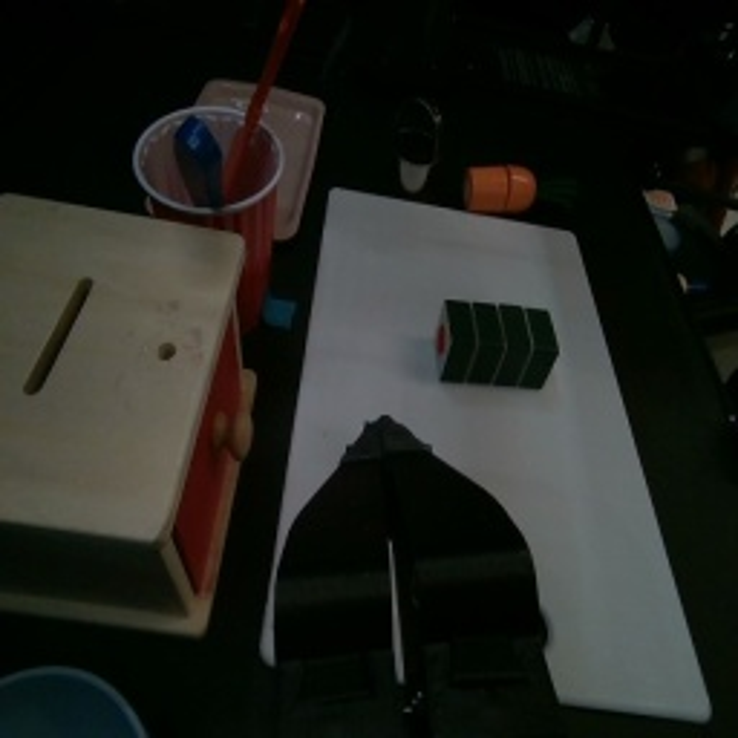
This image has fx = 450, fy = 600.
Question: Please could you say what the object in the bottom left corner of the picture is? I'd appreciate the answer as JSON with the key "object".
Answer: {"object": "a rounded blue item, partly out of view, that looks like a bowl"}

Question: Estimate the camera's range to the dark green sushi roll at 497,341. Answer in cm. Roughly is fine. Digits only.
Answer: 34

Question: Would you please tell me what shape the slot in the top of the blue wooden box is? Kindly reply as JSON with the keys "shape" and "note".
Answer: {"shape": "long and narrow with rounded ends", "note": "The top of the wooden box is a pale natural wood colour, not blue."}

Question: How far is the white board at 405,260 located from the surface at 87,572? Answer in cm. Roughly is fine. Digits only.
Answer: 33

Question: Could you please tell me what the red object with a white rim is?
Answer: It is a red cup with a couple of items standing in it.

Question: distance camera the orange toy at 505,188
Answer in cm. Roughly is fine. Digits only.
Answer: 49

Question: In three-dimensional space, how far apart are the dark green sushi roll at 497,341 and the orange toy at 505,188? Answer in cm. Roughly is fine. Digits only.
Answer: 21

